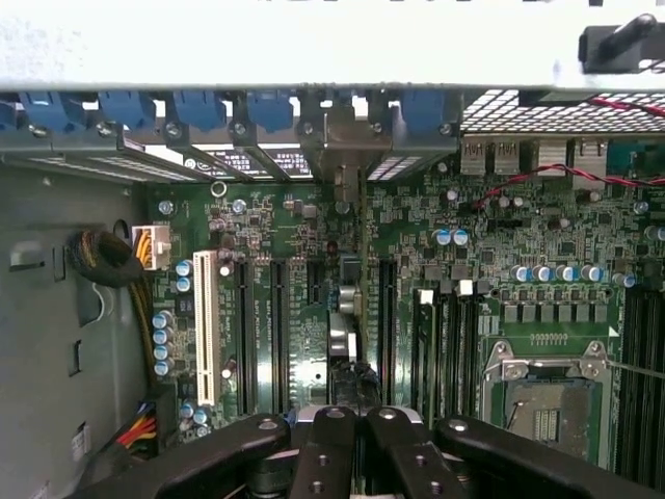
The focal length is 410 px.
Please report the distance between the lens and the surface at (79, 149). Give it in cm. 12.3 cm
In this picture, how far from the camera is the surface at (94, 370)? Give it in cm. 19.2 cm
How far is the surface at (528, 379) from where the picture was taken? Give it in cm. 23.7 cm
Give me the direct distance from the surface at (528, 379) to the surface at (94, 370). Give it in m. 0.232 m
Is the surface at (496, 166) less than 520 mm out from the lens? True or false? True
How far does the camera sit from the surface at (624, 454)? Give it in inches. 9.5 in
